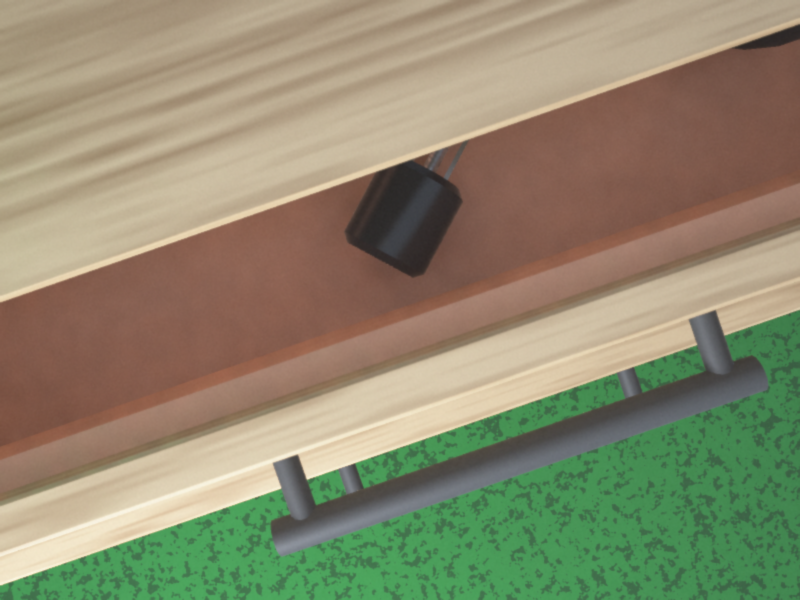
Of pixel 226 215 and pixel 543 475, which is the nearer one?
pixel 226 215

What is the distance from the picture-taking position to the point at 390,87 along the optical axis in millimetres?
165

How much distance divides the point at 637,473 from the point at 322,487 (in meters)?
0.21

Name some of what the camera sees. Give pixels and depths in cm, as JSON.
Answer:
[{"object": "plug", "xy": [406, 213], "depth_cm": 24.1}]

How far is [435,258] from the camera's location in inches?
10.85

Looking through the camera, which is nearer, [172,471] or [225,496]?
[172,471]

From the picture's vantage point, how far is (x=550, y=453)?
0.732 feet

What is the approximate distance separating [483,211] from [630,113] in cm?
6.2

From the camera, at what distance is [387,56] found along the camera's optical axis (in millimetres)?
165

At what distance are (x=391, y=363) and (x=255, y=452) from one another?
0.04 metres

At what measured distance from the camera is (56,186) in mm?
166

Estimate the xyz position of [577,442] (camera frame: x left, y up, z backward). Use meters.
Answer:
(-0.051, -0.041, -0.223)

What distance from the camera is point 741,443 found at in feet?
1.69

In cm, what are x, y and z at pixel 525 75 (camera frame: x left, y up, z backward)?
(-2.7, 4.7, -16.5)

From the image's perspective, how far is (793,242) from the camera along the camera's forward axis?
0.580 ft

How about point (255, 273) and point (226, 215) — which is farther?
point (255, 273)

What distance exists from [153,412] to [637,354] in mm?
177

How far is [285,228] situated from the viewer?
0.903 feet
